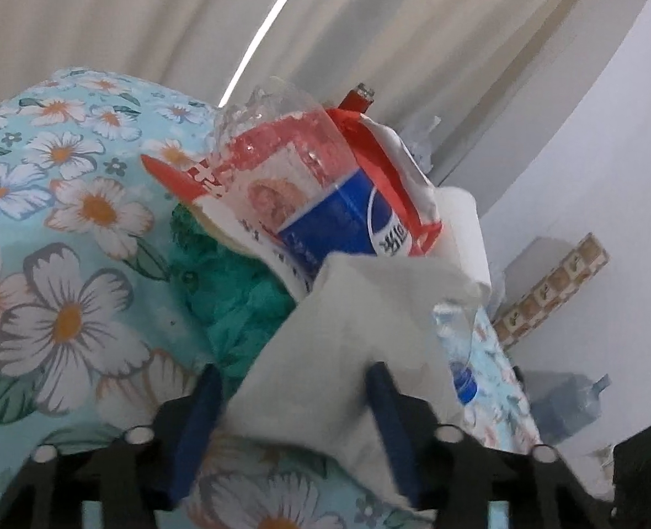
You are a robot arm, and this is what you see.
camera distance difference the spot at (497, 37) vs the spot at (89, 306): 93.8 cm
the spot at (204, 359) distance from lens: 14.0 cm
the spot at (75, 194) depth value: 15.5 cm
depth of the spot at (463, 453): 6.6 cm
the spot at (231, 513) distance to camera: 9.7 cm
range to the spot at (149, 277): 15.3 cm
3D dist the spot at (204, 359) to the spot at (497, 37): 158.2 cm
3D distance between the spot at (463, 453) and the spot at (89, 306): 14.8 cm
